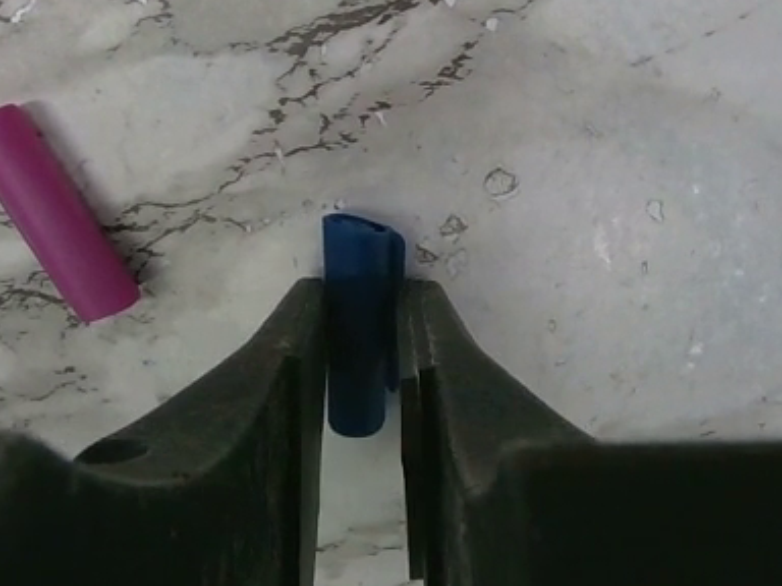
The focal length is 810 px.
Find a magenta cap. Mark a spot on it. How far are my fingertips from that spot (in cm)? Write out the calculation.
Where the fingertips would meet: pixel (366, 295), depth ~ 14.9 cm
Magenta cap: pixel (25, 173), depth ~ 14.0 cm
Forward = object depth - fingertip depth = 14.0 - 14.9 = -0.9 cm
Right of the fingertips ~ -6.0 cm
Down from the fingertips ~ -2.2 cm
Total distance = sqrt(forward**2 + right**2 + down**2) = sqrt((-0.9)**2 + (-6.0)**2 + (-2.2)**2) = 6.5 cm
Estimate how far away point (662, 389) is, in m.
0.15
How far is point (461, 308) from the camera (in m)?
0.15
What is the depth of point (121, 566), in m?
0.04
